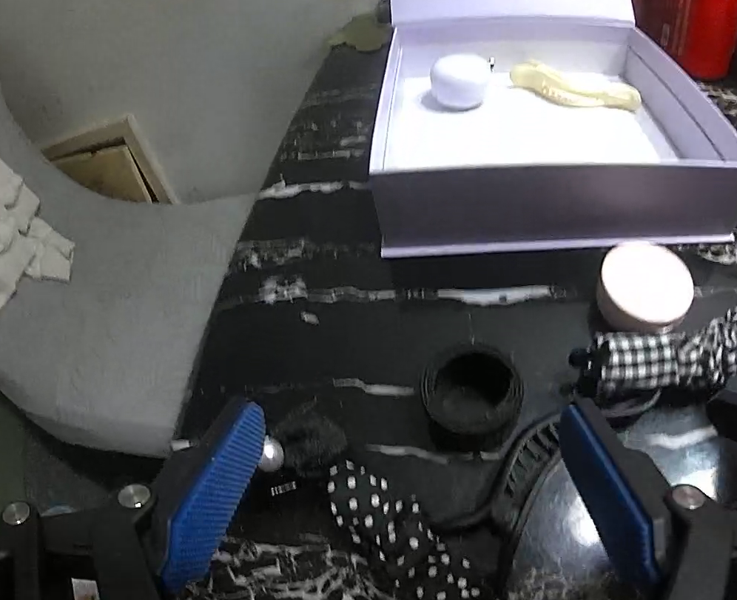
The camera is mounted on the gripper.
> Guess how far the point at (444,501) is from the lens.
Around 17.1 centimeters.
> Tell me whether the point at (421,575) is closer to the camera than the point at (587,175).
Yes.
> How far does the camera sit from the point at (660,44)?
Around 34.0 centimeters.
